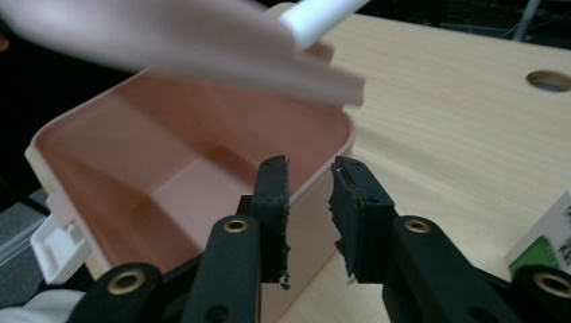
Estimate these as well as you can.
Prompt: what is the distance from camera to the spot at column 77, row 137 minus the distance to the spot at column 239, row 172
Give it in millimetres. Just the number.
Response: -84

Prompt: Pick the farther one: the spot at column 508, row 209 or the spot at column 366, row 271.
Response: spot at column 508, row 209

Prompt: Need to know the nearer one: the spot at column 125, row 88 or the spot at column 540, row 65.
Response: spot at column 125, row 88

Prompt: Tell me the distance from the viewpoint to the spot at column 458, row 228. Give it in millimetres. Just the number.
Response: 256

